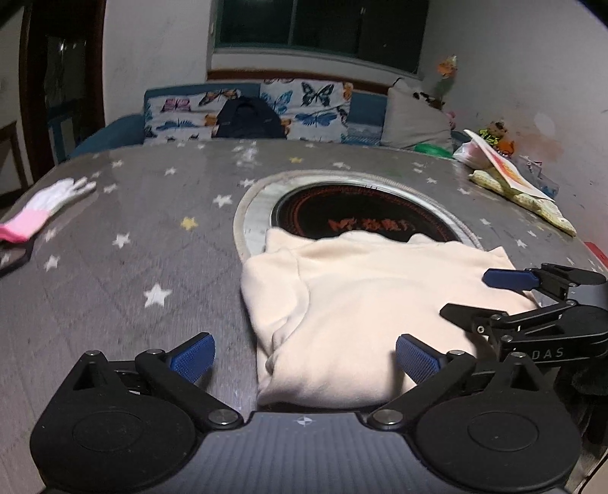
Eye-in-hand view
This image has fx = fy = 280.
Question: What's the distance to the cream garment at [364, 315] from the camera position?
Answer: 178 mm

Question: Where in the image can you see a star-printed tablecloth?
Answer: [113, 247]

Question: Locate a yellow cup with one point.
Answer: I can't find the yellow cup in this picture.

